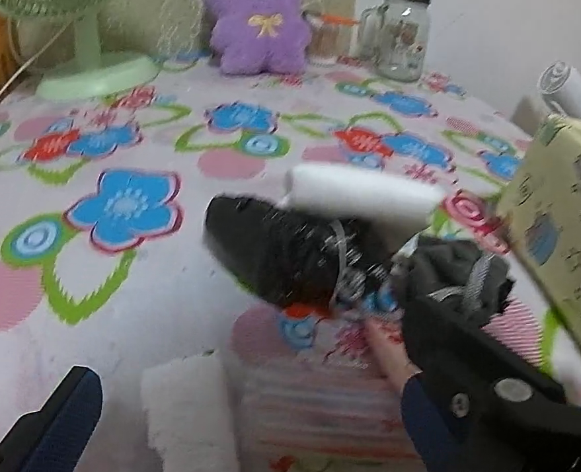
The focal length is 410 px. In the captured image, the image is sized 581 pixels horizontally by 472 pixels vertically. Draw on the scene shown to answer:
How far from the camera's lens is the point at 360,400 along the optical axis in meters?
0.158

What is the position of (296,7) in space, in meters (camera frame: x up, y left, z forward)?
(0.321, -0.015, 0.510)

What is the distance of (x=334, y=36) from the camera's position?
56.6 centimetres

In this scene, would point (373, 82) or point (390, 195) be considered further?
point (373, 82)

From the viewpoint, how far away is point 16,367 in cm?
15.8

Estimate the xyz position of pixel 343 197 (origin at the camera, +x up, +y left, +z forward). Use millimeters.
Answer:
(17, -23, 178)

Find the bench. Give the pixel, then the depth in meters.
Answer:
[127,327], 0.188 meters

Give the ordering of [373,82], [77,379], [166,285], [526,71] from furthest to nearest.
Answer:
[526,71], [373,82], [166,285], [77,379]

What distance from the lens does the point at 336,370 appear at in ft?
0.586

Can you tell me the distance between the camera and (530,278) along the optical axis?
247 millimetres

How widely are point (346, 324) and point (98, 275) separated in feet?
0.457

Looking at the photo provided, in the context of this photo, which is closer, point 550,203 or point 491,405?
point 491,405

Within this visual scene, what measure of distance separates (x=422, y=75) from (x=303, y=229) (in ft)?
1.841

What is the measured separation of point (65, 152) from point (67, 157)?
0.045 ft

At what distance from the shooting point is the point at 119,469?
13.2cm

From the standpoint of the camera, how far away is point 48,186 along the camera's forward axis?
27.7cm

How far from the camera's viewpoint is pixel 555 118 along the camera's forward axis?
8.51 inches

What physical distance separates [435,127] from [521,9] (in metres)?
0.535
